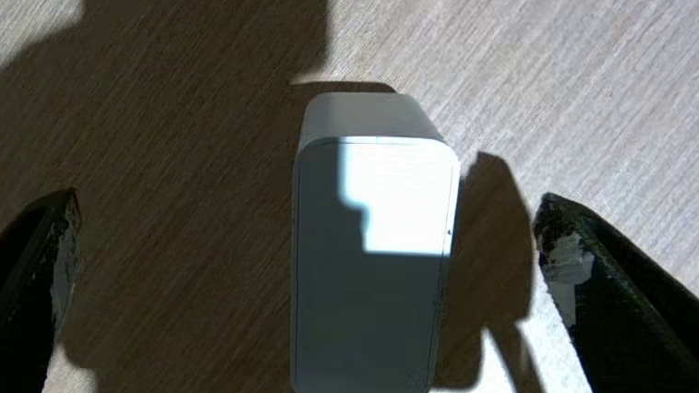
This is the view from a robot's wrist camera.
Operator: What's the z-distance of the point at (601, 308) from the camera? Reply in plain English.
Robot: The estimated depth of the point at (601, 308) from the camera is 10.5 centimetres.
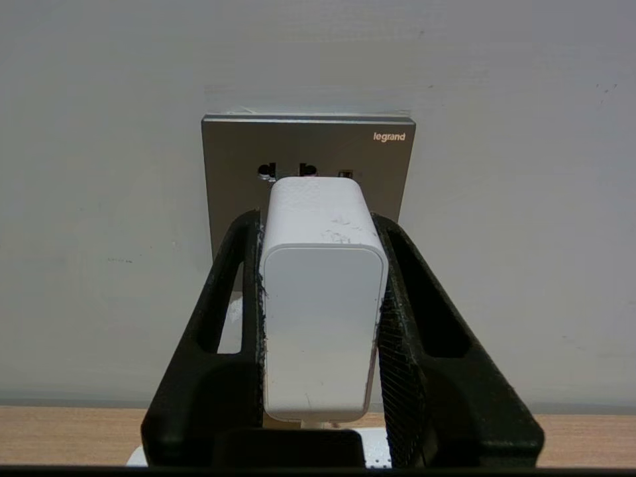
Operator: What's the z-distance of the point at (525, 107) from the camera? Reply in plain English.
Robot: The estimated depth of the point at (525, 107) from the camera is 17.6 centimetres.
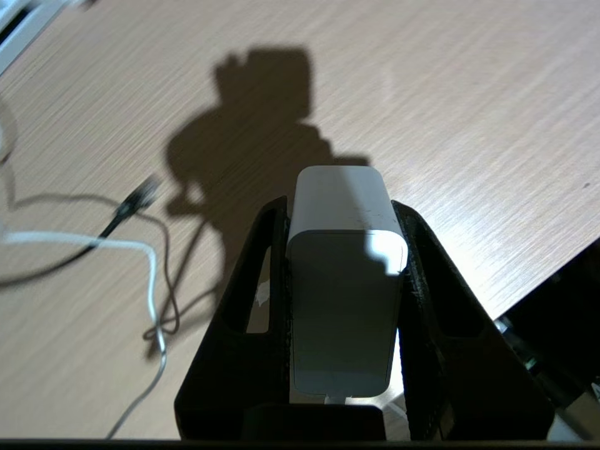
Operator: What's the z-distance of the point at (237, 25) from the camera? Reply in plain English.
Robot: The estimated depth of the point at (237, 25) from the camera is 30.1 centimetres.
